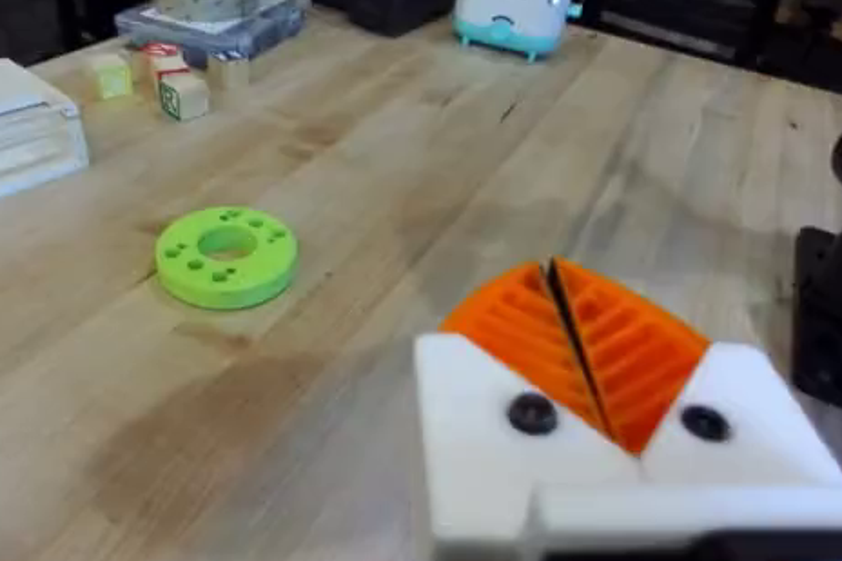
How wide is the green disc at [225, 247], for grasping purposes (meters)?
0.086 m
